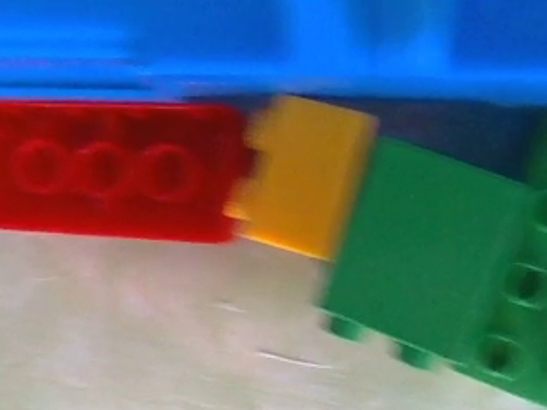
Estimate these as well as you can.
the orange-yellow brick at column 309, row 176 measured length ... 32 millimetres
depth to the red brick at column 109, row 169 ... 164 millimetres
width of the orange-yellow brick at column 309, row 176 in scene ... 22 millimetres
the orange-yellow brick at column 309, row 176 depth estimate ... 143 millimetres
